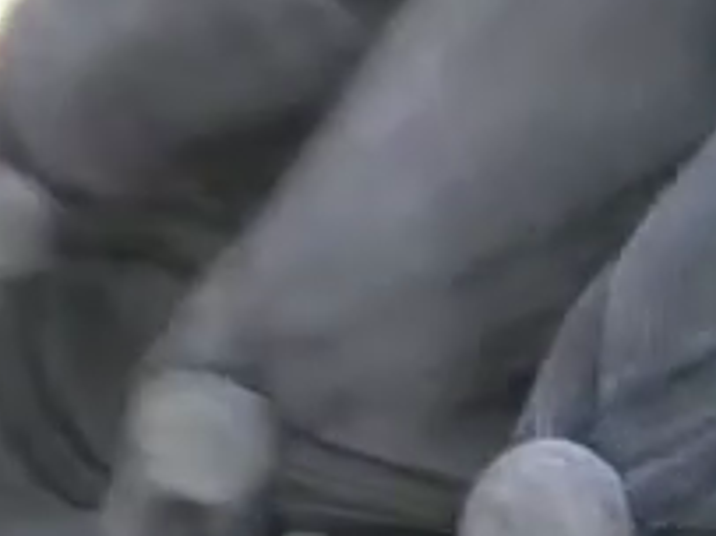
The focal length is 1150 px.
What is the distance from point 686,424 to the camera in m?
0.109

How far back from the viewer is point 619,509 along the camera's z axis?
105 millimetres

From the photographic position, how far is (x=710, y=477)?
0.108 m

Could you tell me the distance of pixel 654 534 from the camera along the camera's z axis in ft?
0.355
